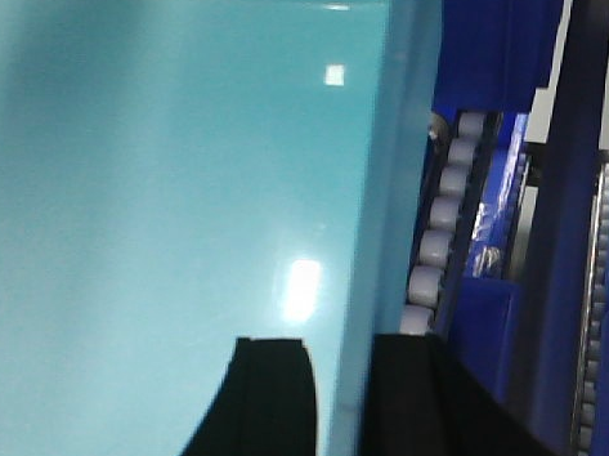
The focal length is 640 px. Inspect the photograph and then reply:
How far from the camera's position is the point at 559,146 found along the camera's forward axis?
0.493 meters

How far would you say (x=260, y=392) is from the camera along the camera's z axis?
9.9cm

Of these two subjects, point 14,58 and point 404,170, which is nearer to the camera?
point 404,170

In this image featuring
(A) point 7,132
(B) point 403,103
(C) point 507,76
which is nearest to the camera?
(B) point 403,103

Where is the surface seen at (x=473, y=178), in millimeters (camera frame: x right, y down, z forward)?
(149, -44, 556)

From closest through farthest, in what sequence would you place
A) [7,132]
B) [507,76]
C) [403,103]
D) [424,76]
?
1. [403,103]
2. [424,76]
3. [7,132]
4. [507,76]

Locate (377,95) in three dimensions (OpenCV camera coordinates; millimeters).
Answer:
(16, -28, 134)

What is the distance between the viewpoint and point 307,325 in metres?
0.218

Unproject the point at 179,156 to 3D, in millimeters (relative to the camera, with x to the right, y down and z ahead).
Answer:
(-43, -25, 220)

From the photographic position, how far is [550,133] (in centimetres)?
50.4

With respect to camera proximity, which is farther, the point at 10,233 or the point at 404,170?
the point at 10,233

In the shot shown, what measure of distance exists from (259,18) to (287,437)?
176mm

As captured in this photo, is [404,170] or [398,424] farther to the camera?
[404,170]

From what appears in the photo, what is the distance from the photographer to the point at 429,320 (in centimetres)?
47.2

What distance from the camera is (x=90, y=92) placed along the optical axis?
9.11 inches

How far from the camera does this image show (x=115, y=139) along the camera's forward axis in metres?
0.225

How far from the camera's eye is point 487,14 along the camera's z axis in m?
0.478

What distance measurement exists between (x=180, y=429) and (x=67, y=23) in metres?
0.153

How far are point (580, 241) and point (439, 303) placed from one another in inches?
4.34

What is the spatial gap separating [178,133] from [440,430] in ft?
0.513

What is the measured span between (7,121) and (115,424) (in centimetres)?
11.4

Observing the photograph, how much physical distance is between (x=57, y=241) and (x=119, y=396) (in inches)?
2.23

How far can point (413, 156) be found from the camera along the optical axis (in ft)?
0.566
